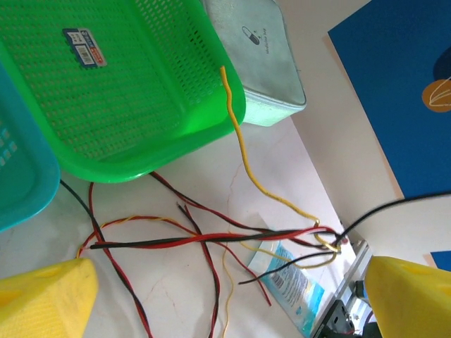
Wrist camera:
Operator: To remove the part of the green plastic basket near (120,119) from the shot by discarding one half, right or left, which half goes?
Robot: left
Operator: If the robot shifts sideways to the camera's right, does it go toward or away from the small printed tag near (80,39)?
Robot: away from
